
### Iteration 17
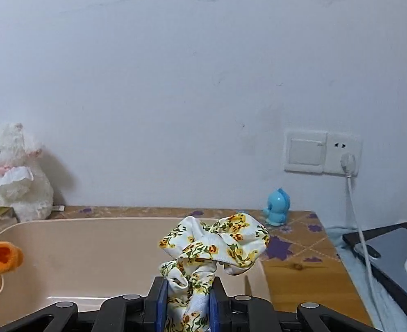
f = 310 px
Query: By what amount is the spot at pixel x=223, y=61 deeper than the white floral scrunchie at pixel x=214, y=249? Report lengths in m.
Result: 0.44
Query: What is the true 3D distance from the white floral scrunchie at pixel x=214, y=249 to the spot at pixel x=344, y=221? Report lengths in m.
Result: 0.62

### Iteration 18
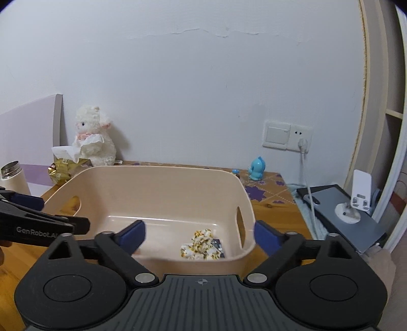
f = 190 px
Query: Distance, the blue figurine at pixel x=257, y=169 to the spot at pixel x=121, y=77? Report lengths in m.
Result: 0.54
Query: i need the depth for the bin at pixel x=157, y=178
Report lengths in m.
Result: 0.34
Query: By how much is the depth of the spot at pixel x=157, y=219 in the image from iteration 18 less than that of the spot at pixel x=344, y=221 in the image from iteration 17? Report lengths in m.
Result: 0.28

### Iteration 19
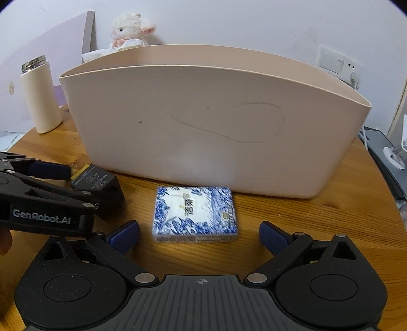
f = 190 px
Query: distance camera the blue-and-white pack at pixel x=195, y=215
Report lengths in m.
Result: 0.13
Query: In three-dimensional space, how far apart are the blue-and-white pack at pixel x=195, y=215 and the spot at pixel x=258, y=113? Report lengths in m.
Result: 0.08
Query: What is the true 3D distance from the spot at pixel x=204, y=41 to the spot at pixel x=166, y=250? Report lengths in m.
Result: 0.58

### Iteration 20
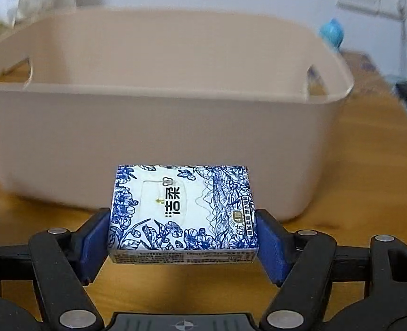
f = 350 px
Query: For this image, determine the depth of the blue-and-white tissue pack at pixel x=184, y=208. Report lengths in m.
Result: 0.13
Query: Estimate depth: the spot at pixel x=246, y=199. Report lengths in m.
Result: 0.14

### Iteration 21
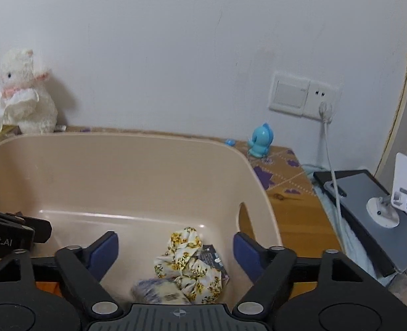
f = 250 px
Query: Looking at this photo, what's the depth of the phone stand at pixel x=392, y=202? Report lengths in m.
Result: 0.37

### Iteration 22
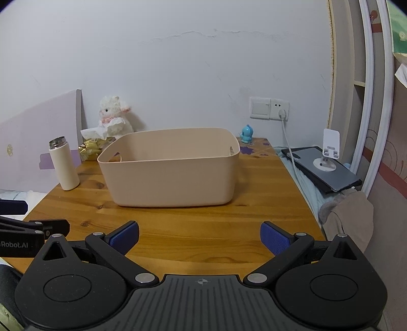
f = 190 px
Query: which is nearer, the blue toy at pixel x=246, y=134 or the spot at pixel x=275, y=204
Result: spot at pixel x=275, y=204
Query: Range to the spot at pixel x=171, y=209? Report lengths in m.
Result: 0.39
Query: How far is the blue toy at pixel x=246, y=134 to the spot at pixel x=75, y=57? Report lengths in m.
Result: 0.90
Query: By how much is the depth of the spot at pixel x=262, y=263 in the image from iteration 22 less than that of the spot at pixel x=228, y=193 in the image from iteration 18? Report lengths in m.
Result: 0.07
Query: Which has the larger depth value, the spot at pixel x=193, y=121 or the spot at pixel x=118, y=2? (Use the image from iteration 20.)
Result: spot at pixel x=118, y=2
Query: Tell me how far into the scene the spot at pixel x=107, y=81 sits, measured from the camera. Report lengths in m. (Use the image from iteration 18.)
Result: 0.54
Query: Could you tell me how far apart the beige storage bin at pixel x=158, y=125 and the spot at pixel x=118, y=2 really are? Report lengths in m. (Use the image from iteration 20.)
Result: 0.55
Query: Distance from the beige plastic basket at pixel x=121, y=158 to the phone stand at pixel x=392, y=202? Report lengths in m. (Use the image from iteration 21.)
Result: 0.48
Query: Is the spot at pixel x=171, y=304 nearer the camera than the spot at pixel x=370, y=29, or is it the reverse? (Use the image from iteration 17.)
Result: spot at pixel x=171, y=304
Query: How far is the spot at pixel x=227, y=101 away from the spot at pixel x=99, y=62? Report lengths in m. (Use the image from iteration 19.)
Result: 0.19
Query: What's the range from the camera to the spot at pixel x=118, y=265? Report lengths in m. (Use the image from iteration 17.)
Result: 0.35
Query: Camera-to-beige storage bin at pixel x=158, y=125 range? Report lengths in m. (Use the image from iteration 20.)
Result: 0.20
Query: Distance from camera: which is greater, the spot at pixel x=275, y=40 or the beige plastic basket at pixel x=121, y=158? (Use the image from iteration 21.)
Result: spot at pixel x=275, y=40
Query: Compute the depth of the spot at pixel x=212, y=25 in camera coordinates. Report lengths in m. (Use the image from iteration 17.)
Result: 0.55
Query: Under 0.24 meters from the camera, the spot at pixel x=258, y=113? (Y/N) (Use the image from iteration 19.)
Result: Y
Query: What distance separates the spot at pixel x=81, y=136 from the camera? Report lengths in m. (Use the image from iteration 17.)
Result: 0.63
